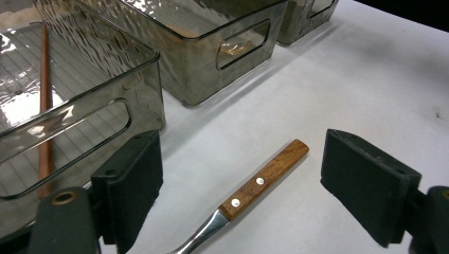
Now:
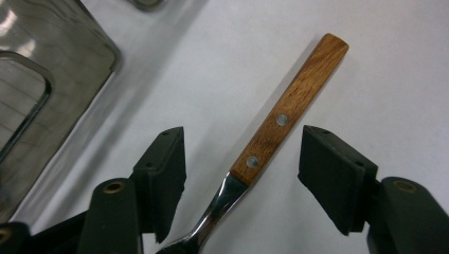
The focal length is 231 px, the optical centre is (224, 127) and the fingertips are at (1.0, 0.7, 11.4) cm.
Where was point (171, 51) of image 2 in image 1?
[196, 130]
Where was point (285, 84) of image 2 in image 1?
[266, 163]
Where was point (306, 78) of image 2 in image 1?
[279, 160]
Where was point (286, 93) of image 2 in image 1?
[265, 166]
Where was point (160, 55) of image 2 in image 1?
[189, 131]
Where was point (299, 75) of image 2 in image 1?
[275, 158]
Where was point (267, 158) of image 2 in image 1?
[247, 203]
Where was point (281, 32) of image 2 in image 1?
[267, 134]
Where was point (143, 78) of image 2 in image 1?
[174, 142]
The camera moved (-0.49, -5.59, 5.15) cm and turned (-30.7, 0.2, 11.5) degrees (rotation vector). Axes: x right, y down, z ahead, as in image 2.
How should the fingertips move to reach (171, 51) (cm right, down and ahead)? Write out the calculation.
Match in image 1: (196, 130)
Lens distortion: small
Corrected for the turn = (196, 130) rotated by (30.7, -0.2, -11.5) degrees = (178, 2)
Disparity in y = 2 − 51 = -49 px
Pixels from centre = 2 − 127 = -125 px
Depth = (focal length × move down − pixels from centre × move ahead) ÷ disparity = (231 × (-5.59) − (-125) × 5.15) ÷ (-49) = (-1291.29 − (-643.75)) ÷ (-49) = -647.54 ÷ (-49) = 13.2 cm
Right of the camera = (x − centre x) × depth ÷ focal length = (171 − 224) × 13.2 ÷ 231 = -3.0 cm
Down from the camera = (y − centre y) × depth ÷ focal length = (51 − 127) × 13.2 ÷ 231 = -4.3 cm
Offset = (right, down, depth) − fingertips = (-3.0, -4.3, 13.2) − (1.0, 0.7, 11.4) = (-4.0, -5.0, 1.8) cm
Would closing now pinch that exact spot? no
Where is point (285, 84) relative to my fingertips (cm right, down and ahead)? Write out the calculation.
Match in image 1: (266, 163)
Lens distortion: small
Corrected for the turn = (266, 163) rotated by (30.7, -0.2, -11.5) degrees = (262, 25)
Disparity in y = 25 − 84 = -59 px
Pixels from centre = 25 − 127 = -102 px
Depth = (focal length × move down − pixels from centre × move ahead) ÷ disparity = (231 × (-5.59) − (-102) × 5.15) ÷ (-59) = (-1291.29 − (-525.3)) ÷ (-59) = -765.99 ÷ (-59) = 13.0 cm
Right of the camera = (x − centre x) × depth ÷ focal length = (285 − 224) × 13.0 ÷ 231 = 3.4 cm
Down from the camera = (y − centre y) × depth ÷ focal length = (84 − 127) × 13.0 ÷ 231 = -2.4 cm
Offset = (right, down, depth) − fingertips = (3.4, -2.4, 13.0) − (1.0, 0.7, 11.4) = (2.4, -3.1, 1.6) cm
Would closing now pinch that exact spot? no
